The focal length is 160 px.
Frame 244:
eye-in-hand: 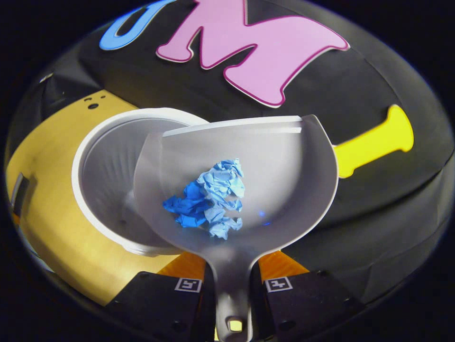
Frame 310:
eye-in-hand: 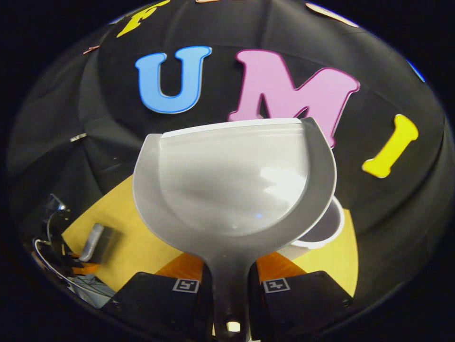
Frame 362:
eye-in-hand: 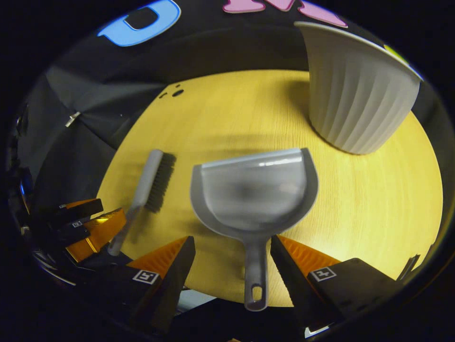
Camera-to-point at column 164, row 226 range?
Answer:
30.7 centimeters
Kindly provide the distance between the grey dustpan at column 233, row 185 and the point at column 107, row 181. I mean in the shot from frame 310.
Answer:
99.4 centimeters
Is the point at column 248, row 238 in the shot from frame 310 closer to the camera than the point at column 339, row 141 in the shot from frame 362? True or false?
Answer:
true
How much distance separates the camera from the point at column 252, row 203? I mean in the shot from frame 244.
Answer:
15.7 centimeters
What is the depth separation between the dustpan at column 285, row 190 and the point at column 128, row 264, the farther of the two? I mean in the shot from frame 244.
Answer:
9.0 centimeters
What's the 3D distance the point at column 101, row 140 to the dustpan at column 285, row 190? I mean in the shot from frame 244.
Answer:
24.4 centimeters
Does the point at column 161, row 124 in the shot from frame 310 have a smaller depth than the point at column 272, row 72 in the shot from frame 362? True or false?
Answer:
false
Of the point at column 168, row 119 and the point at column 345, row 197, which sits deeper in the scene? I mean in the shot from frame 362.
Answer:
the point at column 168, row 119
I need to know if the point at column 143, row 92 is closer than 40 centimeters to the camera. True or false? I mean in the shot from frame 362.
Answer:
false
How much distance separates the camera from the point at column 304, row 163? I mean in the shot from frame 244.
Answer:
15.5 centimeters
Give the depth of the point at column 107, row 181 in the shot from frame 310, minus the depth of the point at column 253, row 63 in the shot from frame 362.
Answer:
31.6 centimeters
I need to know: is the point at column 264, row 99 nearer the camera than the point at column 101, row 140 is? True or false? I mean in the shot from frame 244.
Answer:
false
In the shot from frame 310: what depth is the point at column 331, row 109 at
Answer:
32.2 centimeters
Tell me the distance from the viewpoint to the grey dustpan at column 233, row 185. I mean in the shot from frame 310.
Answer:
16.1 centimeters
